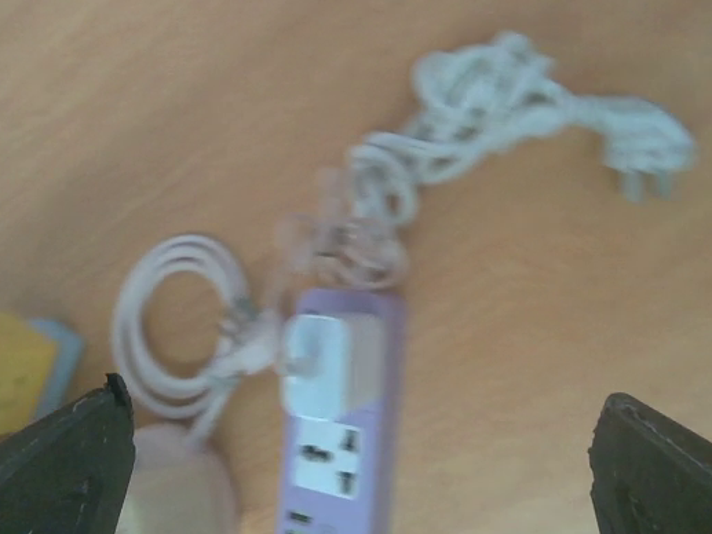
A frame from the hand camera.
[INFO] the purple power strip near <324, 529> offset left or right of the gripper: Left 1.8 cm
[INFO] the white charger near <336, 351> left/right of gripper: Left
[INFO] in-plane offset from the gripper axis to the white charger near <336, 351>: Left 1.0 cm / down 6.7 cm
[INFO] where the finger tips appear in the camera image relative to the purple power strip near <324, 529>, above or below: Above
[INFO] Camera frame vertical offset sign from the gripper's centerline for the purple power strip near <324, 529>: Down
